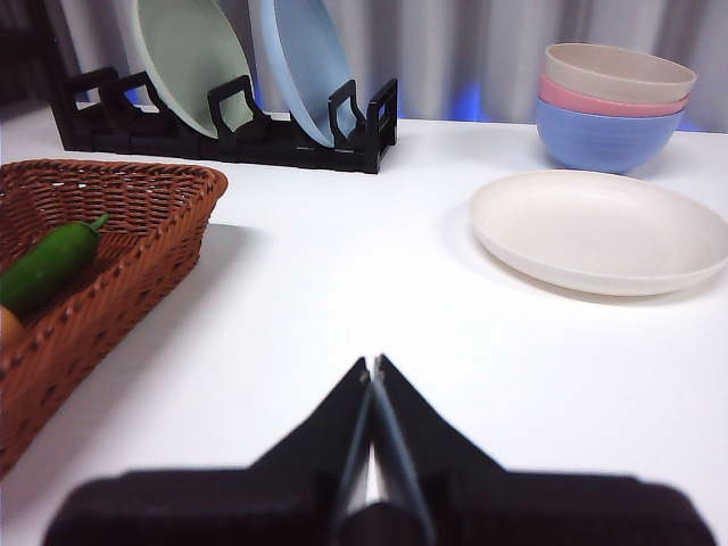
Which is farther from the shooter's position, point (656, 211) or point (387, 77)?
point (387, 77)

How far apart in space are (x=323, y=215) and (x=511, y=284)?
19.7 cm

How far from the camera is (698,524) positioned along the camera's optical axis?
0.054 meters

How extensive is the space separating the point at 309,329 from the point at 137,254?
0.115 m

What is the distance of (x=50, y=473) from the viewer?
0.249 meters

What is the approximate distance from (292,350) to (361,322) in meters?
0.052

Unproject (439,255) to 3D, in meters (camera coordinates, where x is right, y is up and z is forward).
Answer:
(0.055, 0.013, 0.426)

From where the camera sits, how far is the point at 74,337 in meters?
0.245

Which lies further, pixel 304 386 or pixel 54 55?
pixel 54 55

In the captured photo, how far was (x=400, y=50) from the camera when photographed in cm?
73.5

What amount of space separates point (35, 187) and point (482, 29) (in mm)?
568

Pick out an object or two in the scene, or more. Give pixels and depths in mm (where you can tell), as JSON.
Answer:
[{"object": "cucumber", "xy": [51, 265], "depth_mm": 333}, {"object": "cream plate", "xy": [597, 228], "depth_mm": 453}, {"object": "plate rack", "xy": [229, 130], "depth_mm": 606}, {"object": "basket", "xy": [126, 243]}]

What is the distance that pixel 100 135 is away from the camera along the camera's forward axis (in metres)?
0.635

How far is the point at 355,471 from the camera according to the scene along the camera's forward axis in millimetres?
93

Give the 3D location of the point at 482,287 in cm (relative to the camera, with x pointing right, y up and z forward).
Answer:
(8.2, -1.2, 38.4)

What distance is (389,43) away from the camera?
733 millimetres

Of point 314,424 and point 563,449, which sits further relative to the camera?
point 563,449

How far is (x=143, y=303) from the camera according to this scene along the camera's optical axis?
338 millimetres
